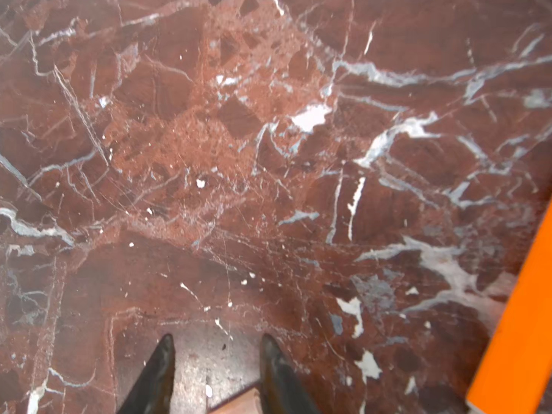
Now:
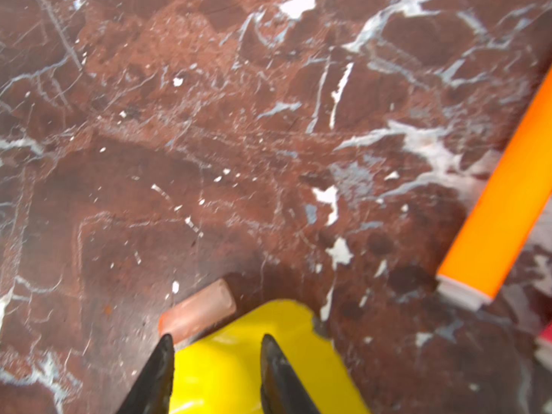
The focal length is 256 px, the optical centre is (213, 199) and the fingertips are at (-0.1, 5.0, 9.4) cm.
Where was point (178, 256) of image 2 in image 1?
[209, 359]
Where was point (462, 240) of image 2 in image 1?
[487, 369]
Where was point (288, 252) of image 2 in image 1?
[318, 362]
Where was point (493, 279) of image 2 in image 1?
out of view
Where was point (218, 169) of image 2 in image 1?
[244, 272]
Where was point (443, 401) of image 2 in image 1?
out of view
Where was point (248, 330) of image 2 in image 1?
out of view
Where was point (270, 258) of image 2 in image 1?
[300, 367]
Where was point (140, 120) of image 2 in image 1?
[166, 218]
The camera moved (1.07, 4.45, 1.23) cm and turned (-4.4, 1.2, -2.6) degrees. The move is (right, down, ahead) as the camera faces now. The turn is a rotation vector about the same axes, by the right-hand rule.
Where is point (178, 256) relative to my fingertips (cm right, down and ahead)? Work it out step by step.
In image 1: (209, 359)
Lens distortion: small, but non-square pixels can throw off triangulation
Estimated depth ~ 14.0 cm
Right of the camera ~ -1.9 cm
Down from the camera ~ 2.9 cm
From the fingertips = (right, down, depth) - fingertips = (-1.9, 2.9, 14.0) - (-0.1, 5.0, 9.4) = (-1.8, -2.1, 4.6) cm
Between the fingers? no
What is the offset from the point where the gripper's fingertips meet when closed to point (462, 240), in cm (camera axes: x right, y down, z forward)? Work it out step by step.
In image 1: (487, 369)
Lens distortion: small
With the camera's turn undone = (487, 369) rotated by (4.4, -1.2, 2.6) degrees = (456, 350)
Shift in y = 350 - 240 = 110 px
Pixels from centre = 350 - 199 = 151 px
Depth = (focal length * move down - pixels from centre * move ahead) / shift = (256 * 4.45 - 151 * 1.23) / 110 = (1139.2 - 185.73) / 110 = 953.47 / 110 = 8.7 cm
Right of the camera = (x - centre x) * depth / focal length = (462 - 213) * 8.7 / 256 = 8.5 cm
Down from the camera = (y - centre y) * depth / focal length = (240 - 199) * 8.7 / 256 = 1.4 cm
From the fingertips = (right, down, depth) - fingertips = (8.5, 1.4, 8.7) - (-0.1, 5.0, 9.4) = (8.6, -3.6, -0.7) cm
Between the fingers? no
